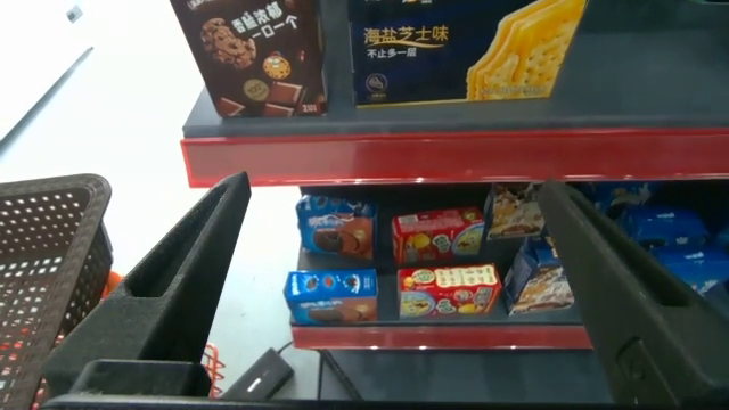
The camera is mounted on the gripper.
the surface at (701, 17) or the surface at (504, 106) in front - The surface at (504, 106)
camera depth of the surface at (175, 55) - 209 centimeters
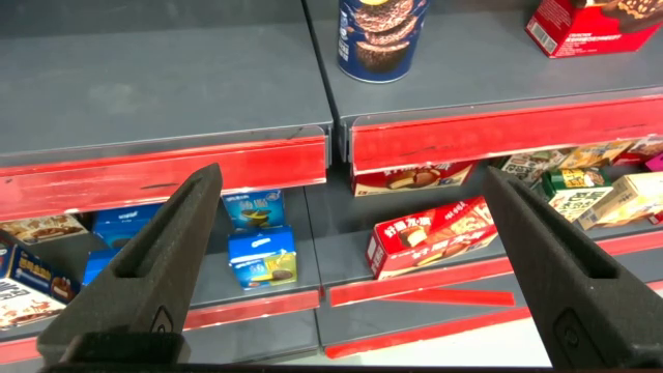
the surface at (503, 303) or the surface at (227, 288) in front - The surface at (227, 288)
camera depth of the surface at (109, 124) - 25 centimeters
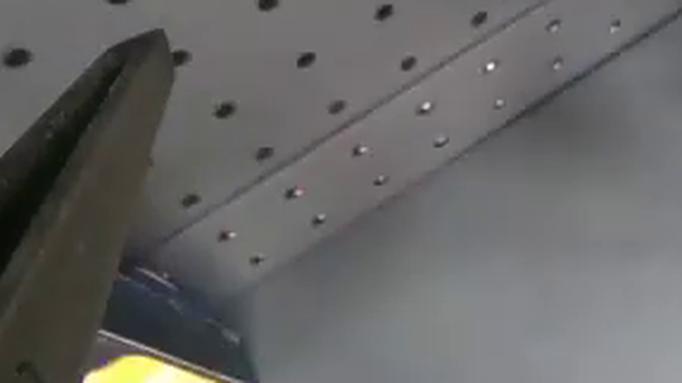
the surface at (302, 134) or the surface at (60, 374) in front - The surface at (60, 374)
camera depth of the surface at (414, 36) - 21 centimeters
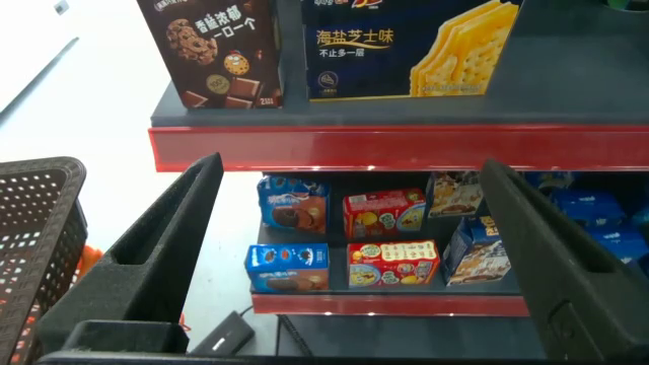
the surface at (358, 77) or the surface at (125, 186) in front - The surface at (358, 77)
camera depth of the surface at (62, 45) - 206 centimeters
